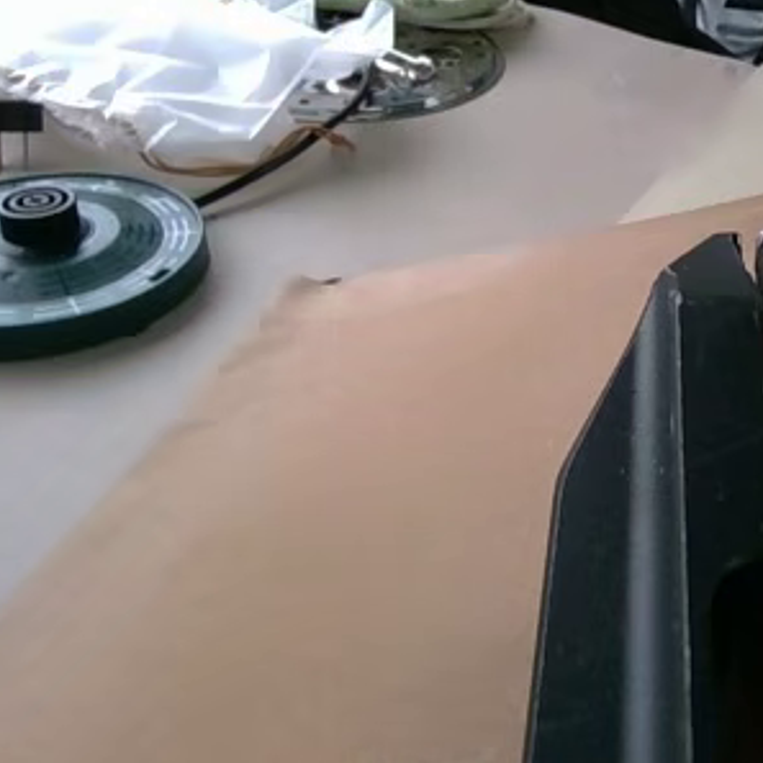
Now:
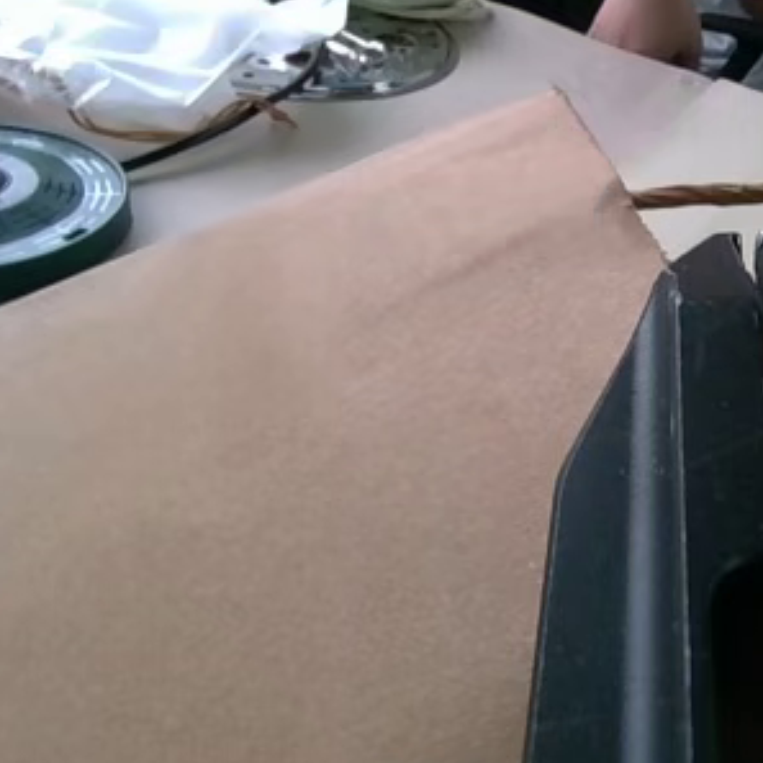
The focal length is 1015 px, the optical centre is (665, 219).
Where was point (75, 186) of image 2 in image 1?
[154, 227]
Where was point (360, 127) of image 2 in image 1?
[416, 144]
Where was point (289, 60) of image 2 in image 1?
[342, 83]
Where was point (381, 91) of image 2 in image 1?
[432, 106]
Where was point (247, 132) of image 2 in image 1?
[309, 158]
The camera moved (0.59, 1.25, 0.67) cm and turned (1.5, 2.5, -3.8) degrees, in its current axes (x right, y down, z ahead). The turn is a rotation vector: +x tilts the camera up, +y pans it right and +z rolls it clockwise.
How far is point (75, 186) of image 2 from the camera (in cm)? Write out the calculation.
Match in image 1: (154, 227)
Lens distortion: small
With the camera's turn undone = (154, 227) rotated by (-1.5, -2.5, 3.8) degrees = (97, 218)
Disparity in y = 218 − 186 = 32 px
Pixels from centre = 218 − 219 = -1 px
Depth = (focal length × move down − pixels from centre × move ahead) / disparity = (1015 × 1.25 − (-1) × 0.67) / 32 = (1268.75 − (-0.67)) / 32 = 1269.42 / 32 = 39.7 cm
